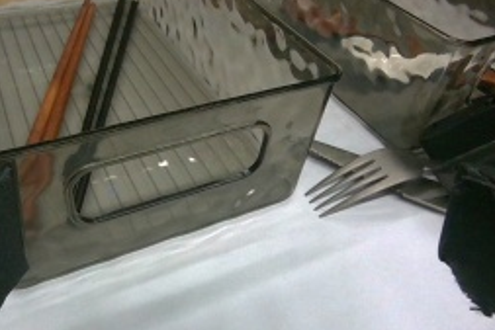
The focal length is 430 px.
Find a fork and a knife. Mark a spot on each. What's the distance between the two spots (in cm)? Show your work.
Fork: at (386, 166), depth ≈ 22.3 cm
Knife: at (423, 192), depth ≈ 23.1 cm
Difference across the image ≈ 2.8 cm
Depth difference = 23.1 - 22.3 = 0.8 cm
Straight-line distance = √(difference across the image² + depth difference²) = √(2.8² + 0.8²) = 2.9 cm
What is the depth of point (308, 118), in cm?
18.5
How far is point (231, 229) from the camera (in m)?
0.210
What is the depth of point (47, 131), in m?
0.239
